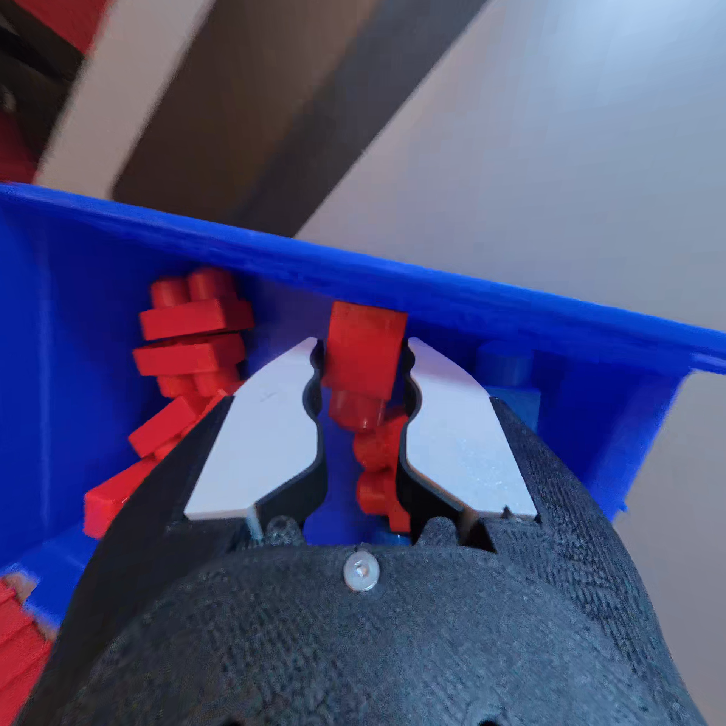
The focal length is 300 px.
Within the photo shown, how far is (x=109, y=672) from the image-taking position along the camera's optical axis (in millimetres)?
40

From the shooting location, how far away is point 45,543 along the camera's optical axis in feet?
0.63

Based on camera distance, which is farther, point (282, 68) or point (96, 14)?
point (96, 14)

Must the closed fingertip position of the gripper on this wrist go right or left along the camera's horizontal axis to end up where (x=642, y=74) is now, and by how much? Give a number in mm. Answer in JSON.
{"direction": "right", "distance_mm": 128}

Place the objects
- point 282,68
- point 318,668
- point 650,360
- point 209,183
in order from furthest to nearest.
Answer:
point 209,183, point 282,68, point 650,360, point 318,668

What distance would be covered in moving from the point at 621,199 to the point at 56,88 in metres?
1.83

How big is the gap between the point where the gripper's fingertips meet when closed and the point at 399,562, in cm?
10.3

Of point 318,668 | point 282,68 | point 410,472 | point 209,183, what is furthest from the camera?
point 209,183

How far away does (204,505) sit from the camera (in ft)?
0.21

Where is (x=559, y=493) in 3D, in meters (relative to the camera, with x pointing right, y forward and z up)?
(0.043, 0.067, -0.029)

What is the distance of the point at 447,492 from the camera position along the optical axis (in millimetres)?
67

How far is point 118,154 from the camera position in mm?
223

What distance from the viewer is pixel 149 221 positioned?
10.1 centimetres

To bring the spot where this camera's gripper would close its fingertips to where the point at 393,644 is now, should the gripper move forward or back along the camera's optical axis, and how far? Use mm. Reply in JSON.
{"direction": "back", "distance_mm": 102}

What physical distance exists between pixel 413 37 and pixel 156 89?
0.17m

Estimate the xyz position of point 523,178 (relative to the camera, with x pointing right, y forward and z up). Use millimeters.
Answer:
(83, 159, 96)

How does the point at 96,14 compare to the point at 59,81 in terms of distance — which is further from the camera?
the point at 59,81

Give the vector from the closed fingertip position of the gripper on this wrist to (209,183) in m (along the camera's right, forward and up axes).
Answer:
(-0.104, 0.063, 0.113)

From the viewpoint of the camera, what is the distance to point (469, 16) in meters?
0.15

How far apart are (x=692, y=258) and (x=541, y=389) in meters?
0.09

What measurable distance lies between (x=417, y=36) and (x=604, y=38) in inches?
3.46

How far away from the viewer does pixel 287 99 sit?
18.4cm

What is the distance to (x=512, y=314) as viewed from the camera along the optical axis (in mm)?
88

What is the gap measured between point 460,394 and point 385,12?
0.21m

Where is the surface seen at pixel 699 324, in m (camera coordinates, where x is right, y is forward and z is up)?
(0.165, 0.149, 0.019)

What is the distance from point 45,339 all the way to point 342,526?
0.688 feet

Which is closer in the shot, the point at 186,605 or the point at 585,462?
the point at 186,605
